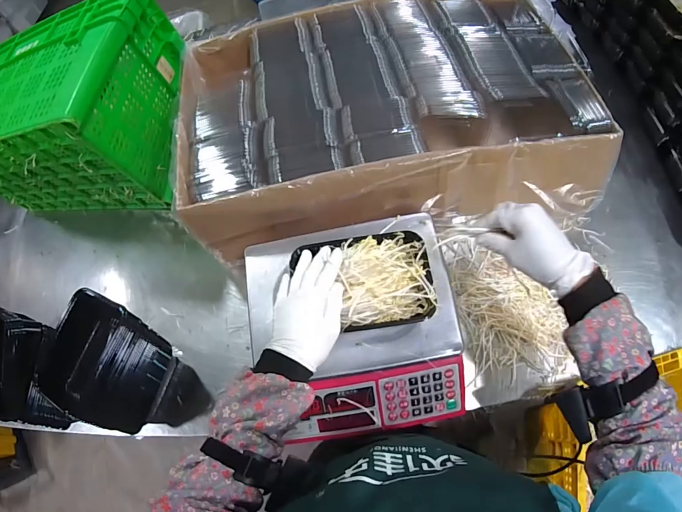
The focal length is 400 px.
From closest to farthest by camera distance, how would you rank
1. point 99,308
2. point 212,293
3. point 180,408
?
point 99,308 < point 180,408 < point 212,293

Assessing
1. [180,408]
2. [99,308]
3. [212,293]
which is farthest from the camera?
[212,293]

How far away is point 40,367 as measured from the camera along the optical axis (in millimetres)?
504

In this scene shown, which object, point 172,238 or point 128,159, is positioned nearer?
point 128,159

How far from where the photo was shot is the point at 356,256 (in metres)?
0.511

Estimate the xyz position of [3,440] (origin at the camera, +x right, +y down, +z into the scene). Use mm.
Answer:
(-1457, 798, 1155)

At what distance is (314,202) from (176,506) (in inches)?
17.21

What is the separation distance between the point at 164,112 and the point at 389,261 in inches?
22.15

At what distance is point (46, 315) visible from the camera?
72.8 centimetres

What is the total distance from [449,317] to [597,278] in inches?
9.37

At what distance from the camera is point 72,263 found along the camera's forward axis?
78.8 cm

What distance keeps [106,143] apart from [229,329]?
398mm

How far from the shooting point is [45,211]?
86.1cm

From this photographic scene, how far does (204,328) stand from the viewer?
2.291 ft

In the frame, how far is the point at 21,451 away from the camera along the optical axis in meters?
1.256

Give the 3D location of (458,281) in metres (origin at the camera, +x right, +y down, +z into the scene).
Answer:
(0.202, 0.041, 0.669)

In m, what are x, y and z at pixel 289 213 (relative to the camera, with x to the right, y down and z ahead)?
(-0.078, -0.066, 0.608)

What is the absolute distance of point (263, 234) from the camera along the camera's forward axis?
66.7cm

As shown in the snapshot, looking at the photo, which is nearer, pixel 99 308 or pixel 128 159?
pixel 99 308

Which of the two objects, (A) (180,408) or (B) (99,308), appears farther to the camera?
(A) (180,408)

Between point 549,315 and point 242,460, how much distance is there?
1.720 feet

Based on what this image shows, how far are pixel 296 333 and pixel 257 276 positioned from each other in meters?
0.168

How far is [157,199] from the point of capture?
2.481 ft
